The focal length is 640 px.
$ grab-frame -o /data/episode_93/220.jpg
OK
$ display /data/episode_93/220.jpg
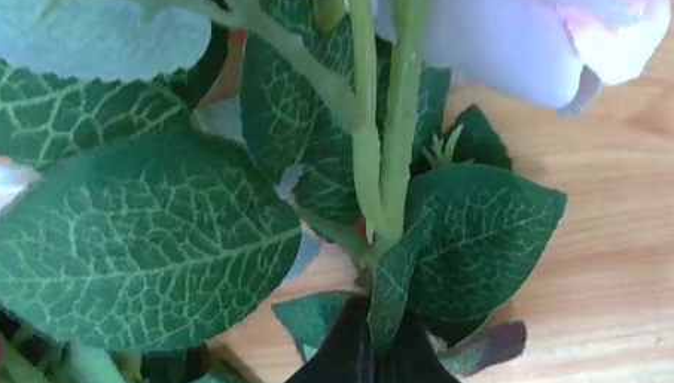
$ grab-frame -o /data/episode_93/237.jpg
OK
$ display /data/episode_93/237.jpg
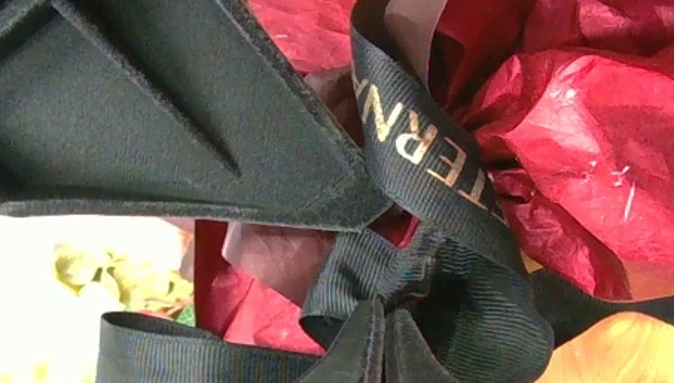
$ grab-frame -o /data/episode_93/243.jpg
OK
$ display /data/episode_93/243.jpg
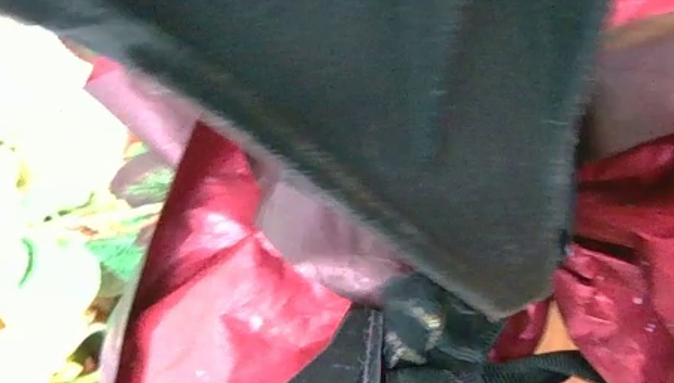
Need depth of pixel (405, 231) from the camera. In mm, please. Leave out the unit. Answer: 82
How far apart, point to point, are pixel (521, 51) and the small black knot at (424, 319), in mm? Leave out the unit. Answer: 49
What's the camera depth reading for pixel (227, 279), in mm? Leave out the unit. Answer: 170
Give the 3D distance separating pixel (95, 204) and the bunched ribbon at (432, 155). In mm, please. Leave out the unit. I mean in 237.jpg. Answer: 68
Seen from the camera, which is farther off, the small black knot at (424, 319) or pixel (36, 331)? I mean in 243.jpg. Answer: pixel (36, 331)
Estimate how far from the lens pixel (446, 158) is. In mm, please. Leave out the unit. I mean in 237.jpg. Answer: 134
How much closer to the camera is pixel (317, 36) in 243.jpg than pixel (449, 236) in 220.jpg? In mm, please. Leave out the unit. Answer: 51
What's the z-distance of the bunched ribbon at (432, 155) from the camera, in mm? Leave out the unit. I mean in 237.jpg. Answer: 133
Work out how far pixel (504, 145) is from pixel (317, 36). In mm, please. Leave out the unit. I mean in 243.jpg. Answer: 33
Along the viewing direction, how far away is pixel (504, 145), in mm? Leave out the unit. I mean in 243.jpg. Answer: 86
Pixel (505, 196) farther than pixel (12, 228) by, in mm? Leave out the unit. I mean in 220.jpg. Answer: 33
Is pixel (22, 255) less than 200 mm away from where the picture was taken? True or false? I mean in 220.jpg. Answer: True
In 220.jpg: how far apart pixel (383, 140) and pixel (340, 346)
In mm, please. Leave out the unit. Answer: 37
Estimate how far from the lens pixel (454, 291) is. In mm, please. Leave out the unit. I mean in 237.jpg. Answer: 154
